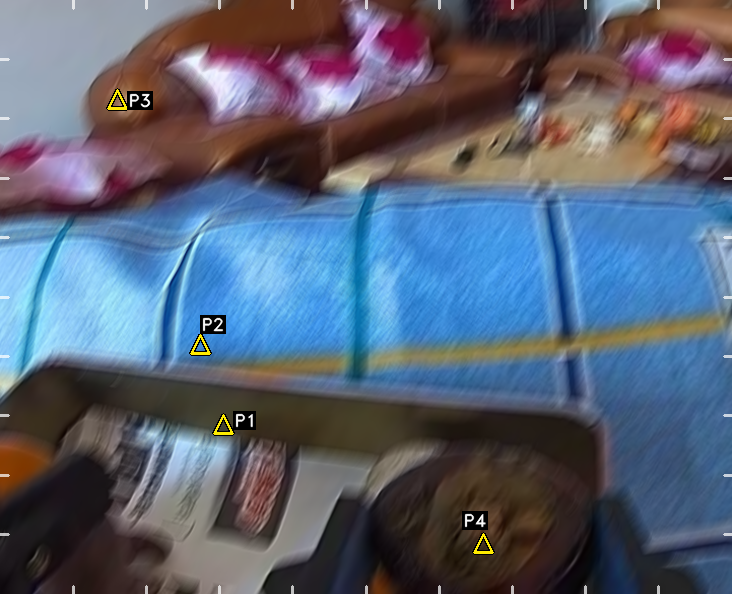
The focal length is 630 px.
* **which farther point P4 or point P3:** Point P3
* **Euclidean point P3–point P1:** 92 inches
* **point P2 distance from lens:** 10 inches
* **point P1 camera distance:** 8 inches
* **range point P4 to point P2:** 7 inches
